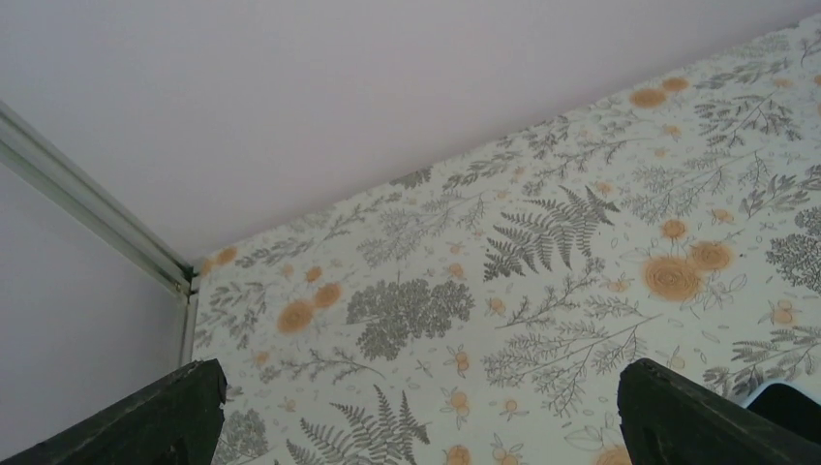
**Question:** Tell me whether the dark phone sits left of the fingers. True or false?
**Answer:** False.

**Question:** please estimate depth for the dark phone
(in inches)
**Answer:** I'd say 10.9 inches.

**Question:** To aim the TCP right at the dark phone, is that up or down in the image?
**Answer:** Down.

